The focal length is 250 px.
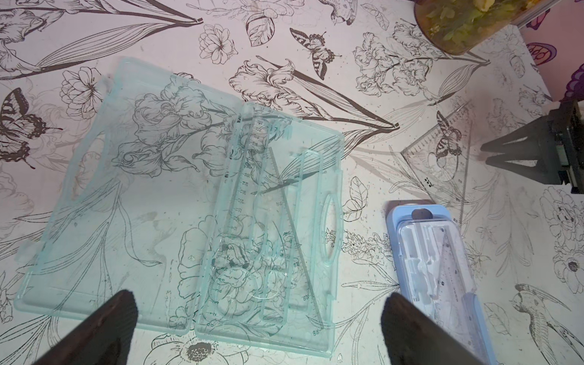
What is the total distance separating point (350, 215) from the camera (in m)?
0.35

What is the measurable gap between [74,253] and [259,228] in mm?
184

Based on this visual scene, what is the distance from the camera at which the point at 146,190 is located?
25.8cm

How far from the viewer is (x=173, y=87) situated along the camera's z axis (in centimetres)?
29.8

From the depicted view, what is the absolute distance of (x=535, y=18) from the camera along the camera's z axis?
0.67 m

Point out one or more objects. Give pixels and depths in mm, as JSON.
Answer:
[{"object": "open case", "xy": [165, 196], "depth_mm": 264}, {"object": "set square", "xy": [438, 165], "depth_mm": 437}]

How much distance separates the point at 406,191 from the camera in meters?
0.40

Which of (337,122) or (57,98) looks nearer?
(57,98)

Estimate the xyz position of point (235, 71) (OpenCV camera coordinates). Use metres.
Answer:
(-0.081, -0.147, 0.339)

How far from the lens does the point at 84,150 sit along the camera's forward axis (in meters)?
0.24

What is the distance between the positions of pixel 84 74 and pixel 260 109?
214 mm

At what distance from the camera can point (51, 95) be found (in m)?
0.24

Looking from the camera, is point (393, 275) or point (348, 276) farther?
point (393, 275)

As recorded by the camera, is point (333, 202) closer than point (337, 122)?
Yes

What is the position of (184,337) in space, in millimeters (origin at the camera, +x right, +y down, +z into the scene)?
(-105, 139, 242)

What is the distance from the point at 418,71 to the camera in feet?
1.60

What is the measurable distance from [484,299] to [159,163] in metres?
0.46

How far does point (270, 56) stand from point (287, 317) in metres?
0.33
